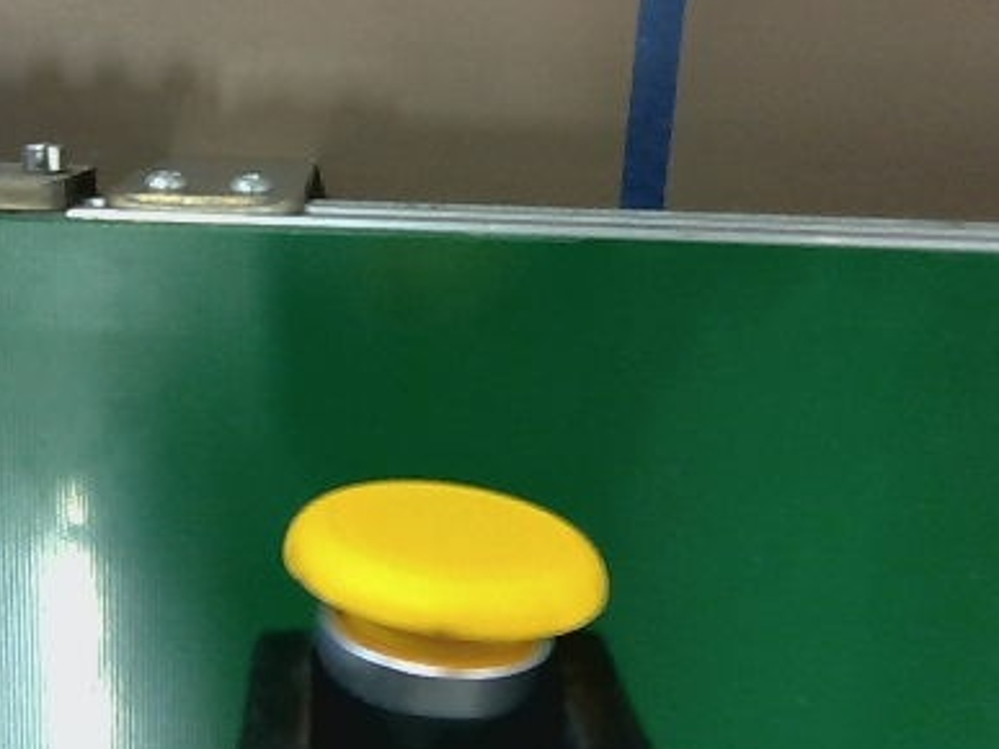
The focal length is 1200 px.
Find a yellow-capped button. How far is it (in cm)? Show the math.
Position in the image: (463, 577)
Endpoints: (288, 539), (600, 608)
Size in the image = √((600 - 288)² + (608 - 539)²) = 320 px
True size ≈ 3.9 cm
Distance from the camera = focal length × true size / size in the image = 1200 × 3.9 / 320 = 14.6 cm
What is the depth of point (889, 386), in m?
0.208
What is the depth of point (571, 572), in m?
0.143
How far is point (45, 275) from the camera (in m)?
0.205
